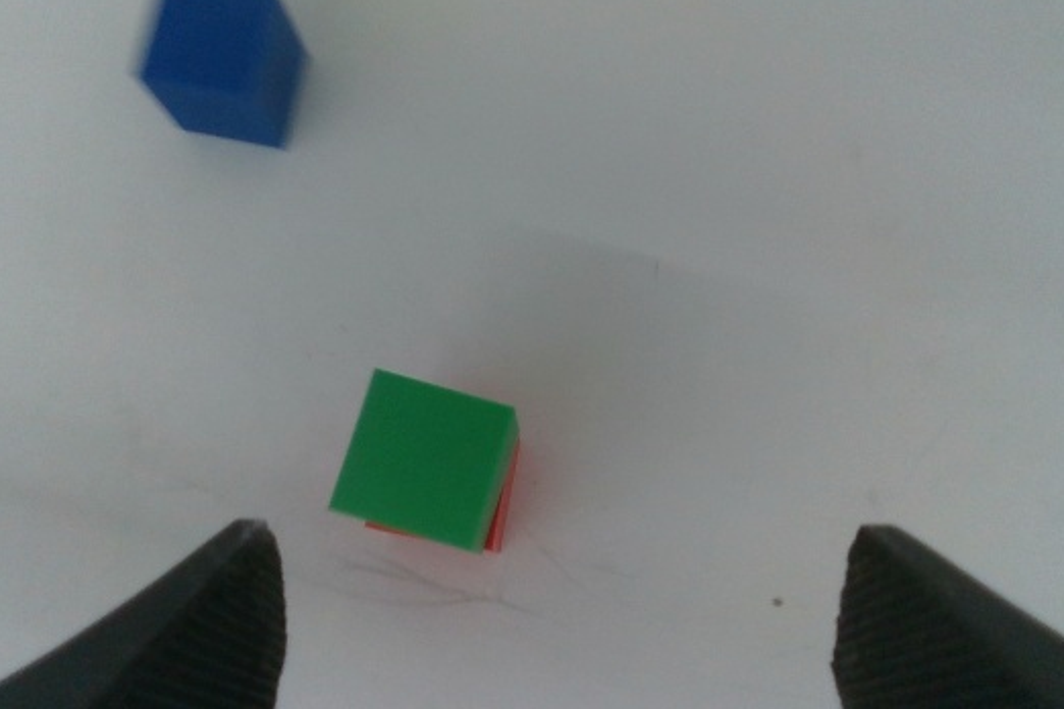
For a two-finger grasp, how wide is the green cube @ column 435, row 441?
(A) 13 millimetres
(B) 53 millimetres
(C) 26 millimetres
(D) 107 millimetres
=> B
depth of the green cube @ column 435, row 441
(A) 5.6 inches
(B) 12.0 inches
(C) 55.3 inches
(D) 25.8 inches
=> B
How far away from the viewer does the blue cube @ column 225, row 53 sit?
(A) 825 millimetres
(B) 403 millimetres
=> B
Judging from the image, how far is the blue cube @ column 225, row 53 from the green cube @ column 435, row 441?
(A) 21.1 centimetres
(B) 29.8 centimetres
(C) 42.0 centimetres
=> A
